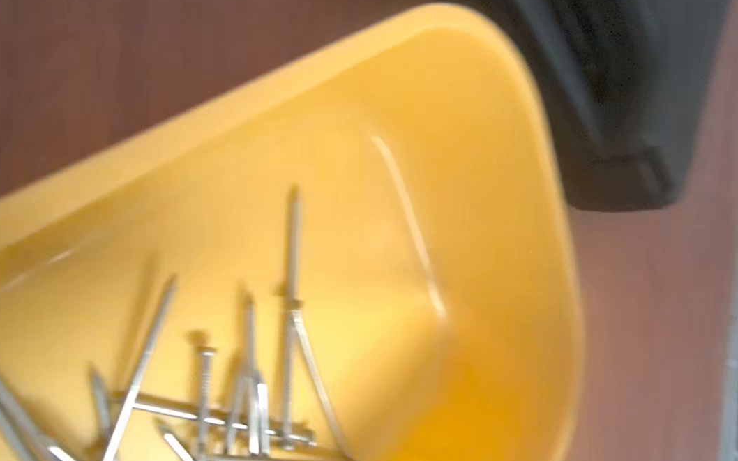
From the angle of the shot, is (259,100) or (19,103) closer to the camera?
(259,100)

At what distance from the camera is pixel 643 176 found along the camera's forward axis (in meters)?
0.264

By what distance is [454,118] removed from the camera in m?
0.175

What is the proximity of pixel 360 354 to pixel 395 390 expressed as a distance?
2.7 centimetres

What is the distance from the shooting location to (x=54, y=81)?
132 millimetres

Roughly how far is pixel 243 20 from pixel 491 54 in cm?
8.8

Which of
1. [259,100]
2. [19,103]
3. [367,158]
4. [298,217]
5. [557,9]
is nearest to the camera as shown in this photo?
[259,100]

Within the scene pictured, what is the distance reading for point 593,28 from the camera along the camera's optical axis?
0.769ft

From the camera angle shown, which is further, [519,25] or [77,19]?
[519,25]

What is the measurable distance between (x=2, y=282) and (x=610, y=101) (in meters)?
0.266

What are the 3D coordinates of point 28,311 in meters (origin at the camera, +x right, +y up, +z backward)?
(-0.094, -0.021, -0.124)

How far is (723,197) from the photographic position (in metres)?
0.620

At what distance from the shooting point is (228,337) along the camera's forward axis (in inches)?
6.39

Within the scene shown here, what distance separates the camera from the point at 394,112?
0.616 ft

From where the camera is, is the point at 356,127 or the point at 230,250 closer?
the point at 230,250

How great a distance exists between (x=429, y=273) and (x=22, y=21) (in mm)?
172

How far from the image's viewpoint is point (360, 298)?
19.9 centimetres

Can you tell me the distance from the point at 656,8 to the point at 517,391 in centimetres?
20.5

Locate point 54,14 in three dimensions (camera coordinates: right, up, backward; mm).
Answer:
(-90, 57, -132)

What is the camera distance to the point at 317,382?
0.599 ft

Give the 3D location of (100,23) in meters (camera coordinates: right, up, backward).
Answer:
(-0.081, 0.058, -0.140)

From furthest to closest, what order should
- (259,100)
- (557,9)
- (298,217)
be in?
1. (557,9)
2. (298,217)
3. (259,100)

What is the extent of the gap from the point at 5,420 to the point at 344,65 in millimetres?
124
